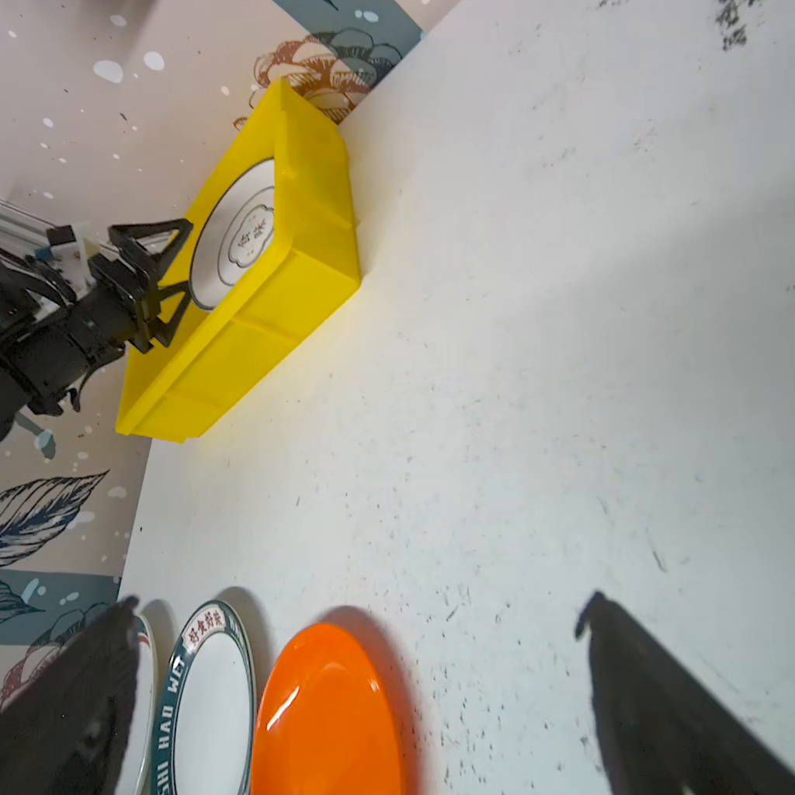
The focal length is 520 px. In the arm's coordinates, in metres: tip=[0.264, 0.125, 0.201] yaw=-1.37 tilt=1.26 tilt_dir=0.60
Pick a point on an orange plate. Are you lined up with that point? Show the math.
Orange plate: at (328, 732)
Where the gripper would land if lowered straight down: (751, 666)
Offset right in the picture ≈ -0.259 m
Offset up in the picture ≈ -0.023 m
Picture right, in the arm's axes = (cos(yaw), sin(yaw)) = (cos(-1.37), sin(-1.37)) = (0.199, -0.980)
Picture up, in the arm's axes = (-sin(yaw), cos(yaw)) = (0.980, 0.199)
Move = offset right × picture right + offset up × picture up = -0.259 × (0.199, -0.980) + (-0.023) × (0.980, 0.199) = (-0.074, 0.249) m
Target = tip + move = (0.264, 0.125) + (-0.074, 0.249) = (0.190, 0.374) m
Distance to move = √((-0.074)² + 0.249²) = 0.260 m
Lined up (within 0.02 m)? 0.260 ≥ 0.02, so no
